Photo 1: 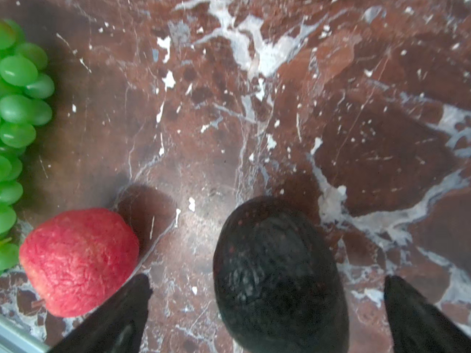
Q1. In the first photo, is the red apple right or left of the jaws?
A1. left

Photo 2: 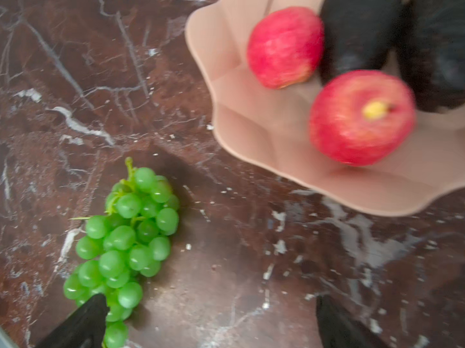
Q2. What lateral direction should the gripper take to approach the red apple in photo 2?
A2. right

